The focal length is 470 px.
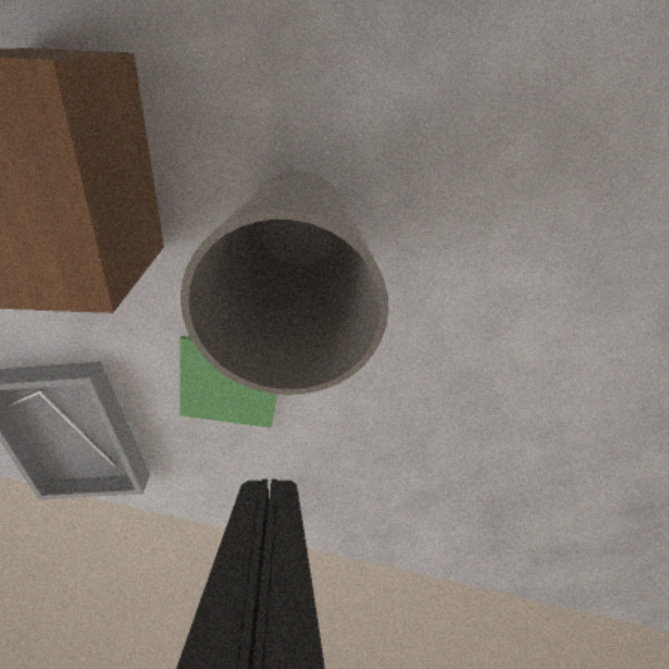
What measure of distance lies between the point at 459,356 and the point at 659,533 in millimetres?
284

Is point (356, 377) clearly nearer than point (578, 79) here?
No

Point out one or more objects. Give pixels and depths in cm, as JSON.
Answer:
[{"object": "block", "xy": [45, 169], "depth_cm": 17.7}, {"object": "hex key", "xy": [66, 417], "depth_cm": 33.6}, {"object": "tile", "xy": [218, 393], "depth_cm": 33.0}, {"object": "cup", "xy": [285, 290], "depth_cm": 25.6}]

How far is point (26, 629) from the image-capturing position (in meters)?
2.156

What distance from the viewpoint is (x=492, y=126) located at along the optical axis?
248 mm

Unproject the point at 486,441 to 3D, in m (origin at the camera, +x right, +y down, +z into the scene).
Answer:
(0.116, 0.083, 0.361)

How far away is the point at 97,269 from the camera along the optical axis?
19.8 centimetres

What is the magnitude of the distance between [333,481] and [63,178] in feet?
0.954

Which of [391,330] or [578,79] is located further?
[391,330]

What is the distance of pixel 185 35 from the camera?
22.5 cm

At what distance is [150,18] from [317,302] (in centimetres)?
15.0

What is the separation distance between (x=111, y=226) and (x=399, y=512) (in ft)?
1.059

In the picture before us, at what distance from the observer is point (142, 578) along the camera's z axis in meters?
1.938

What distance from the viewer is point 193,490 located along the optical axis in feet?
1.270

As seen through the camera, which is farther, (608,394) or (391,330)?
(608,394)

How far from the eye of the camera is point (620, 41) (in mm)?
230

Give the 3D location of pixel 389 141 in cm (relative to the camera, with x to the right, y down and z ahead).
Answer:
(2.8, -9.9, 25.0)

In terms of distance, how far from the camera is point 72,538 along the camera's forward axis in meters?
1.790
